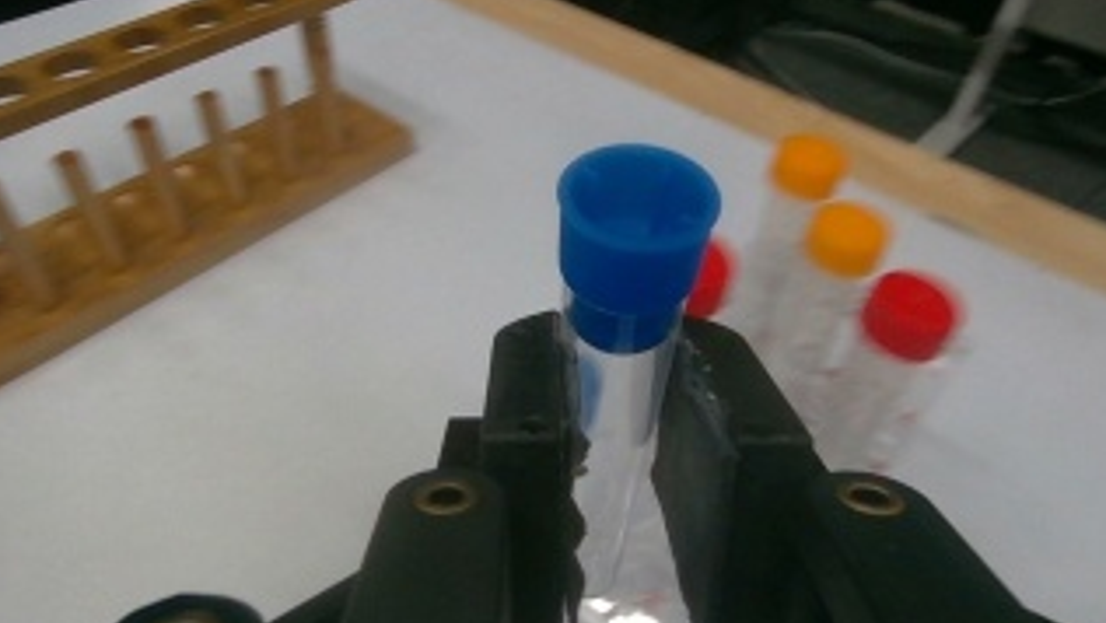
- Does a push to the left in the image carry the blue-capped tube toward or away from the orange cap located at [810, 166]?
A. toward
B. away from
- B
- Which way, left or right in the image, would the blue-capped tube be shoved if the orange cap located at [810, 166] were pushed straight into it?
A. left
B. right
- A
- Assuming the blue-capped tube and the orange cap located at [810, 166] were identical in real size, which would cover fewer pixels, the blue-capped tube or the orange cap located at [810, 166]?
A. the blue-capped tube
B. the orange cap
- B
